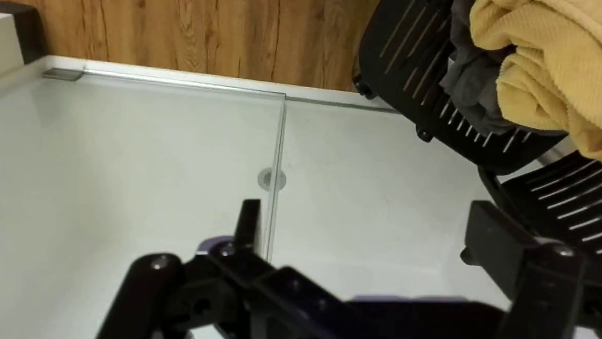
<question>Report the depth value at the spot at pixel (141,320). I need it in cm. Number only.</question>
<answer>8.6</answer>
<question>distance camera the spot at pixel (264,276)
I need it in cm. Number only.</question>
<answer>9.7</answer>
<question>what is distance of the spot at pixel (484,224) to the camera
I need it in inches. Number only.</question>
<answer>5.8</answer>
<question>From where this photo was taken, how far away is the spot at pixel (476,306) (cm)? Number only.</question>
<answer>9.4</answer>
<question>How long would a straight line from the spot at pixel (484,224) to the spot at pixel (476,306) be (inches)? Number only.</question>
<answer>2.5</answer>
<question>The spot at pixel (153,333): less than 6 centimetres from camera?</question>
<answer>No.</answer>
